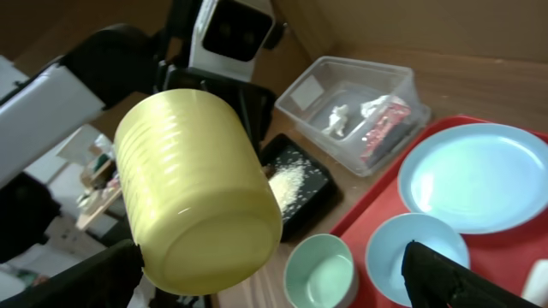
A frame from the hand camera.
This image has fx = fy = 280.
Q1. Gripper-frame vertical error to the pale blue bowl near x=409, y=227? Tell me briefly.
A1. It's 18.2 cm down in the gripper's frame.

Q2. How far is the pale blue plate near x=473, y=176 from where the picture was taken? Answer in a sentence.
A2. The pale blue plate near x=473, y=176 lies at roughly 39.9 cm from the camera.

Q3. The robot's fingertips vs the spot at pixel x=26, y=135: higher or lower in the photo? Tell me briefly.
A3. The robot's fingertips are lower in the photo.

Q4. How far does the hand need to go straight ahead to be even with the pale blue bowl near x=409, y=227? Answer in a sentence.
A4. The remaining forward travel before the fingers are even with the pale blue bowl near x=409, y=227 is 23.7 cm.

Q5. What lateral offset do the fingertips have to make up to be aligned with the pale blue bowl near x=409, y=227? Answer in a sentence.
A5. The side-to-side move that centers the gripper on the pale blue bowl near x=409, y=227 is 19.1 cm to the right.

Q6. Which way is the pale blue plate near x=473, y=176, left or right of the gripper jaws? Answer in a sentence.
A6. Relative to my fingers, the pale blue plate near x=473, y=176 is on my right.

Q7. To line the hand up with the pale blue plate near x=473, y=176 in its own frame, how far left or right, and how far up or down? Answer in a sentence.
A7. It's 29.1 cm to the right and 12.5 cm down in the gripper's frame.

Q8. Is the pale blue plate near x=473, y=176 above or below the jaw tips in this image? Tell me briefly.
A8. In the image, the pale blue plate near x=473, y=176 is above the jaw tips.

